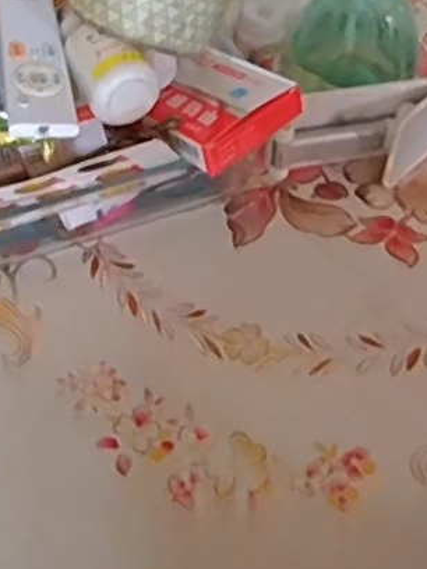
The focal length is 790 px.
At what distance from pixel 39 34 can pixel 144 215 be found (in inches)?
5.42

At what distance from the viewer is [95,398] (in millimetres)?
447

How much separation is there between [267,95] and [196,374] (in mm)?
161

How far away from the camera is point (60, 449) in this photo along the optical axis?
0.43 metres

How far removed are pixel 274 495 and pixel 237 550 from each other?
0.105 feet

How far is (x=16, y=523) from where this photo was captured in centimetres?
40.9

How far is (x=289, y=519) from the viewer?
16.53 inches

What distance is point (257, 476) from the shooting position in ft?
1.41

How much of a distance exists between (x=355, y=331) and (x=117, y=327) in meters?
0.14

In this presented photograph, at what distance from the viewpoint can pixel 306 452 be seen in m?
0.44

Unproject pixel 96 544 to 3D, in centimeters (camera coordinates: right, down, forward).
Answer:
(-5.9, 12.4, 40.7)

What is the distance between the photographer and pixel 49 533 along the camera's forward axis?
1.338 ft

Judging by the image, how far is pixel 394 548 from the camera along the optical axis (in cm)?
41.3

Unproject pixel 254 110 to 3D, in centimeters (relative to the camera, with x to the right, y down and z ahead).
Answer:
(2.2, -9.7, 43.8)

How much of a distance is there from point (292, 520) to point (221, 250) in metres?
0.16

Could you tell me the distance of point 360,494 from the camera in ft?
1.40

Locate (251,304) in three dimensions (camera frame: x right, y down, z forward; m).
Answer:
(0.021, 0.010, 0.482)
